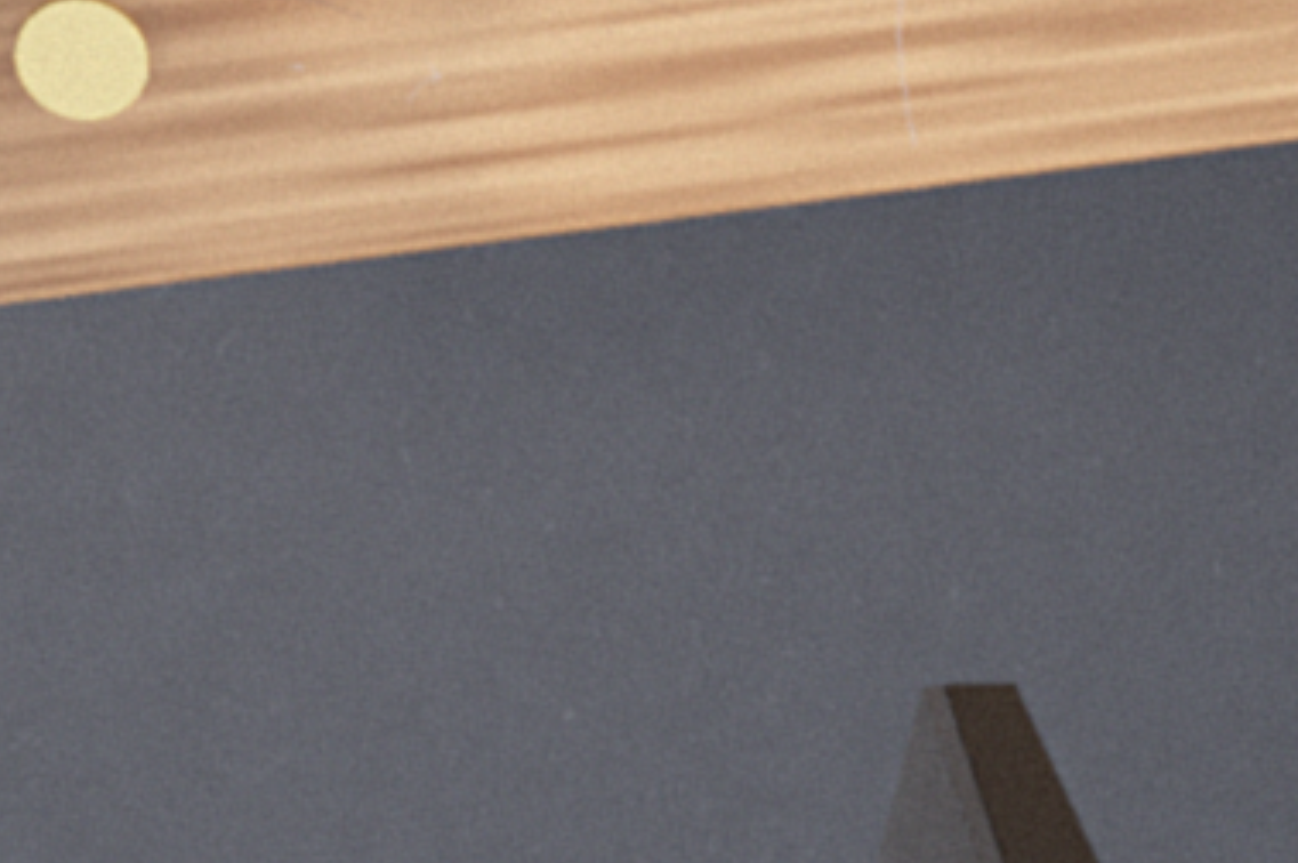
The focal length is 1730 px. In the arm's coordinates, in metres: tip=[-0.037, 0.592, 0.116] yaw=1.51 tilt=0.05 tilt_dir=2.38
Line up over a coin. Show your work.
Coin: pixel (80, 56)
Going straight down, the gripper lands at: (376, 13)
Offset right in the image ≈ -0.041 m
Offset up in the image ≈ -0.004 m
Image right, in the arm's axes = (cos(yaw), sin(yaw)) = (cos(1.51), sin(1.51)) = (0.061, 0.998)
Image up, in the arm's axes = (-sin(yaw), cos(yaw)) = (-0.998, 0.061)
Move = offset right × image right + offset up × image up = -0.041 × (0.061, 0.998) + (-0.004) × (-0.998, 0.061) = (0.001, -0.041) m
Target = tip + move = (-0.037, 0.592) + (0.001, -0.041) = (-0.036, 0.551) m
Distance to move = √(0.001² + (-0.041)²) = 0.041 m
Already lined up (within 0.02 m)? 0.041 ≥ 0.02, so no
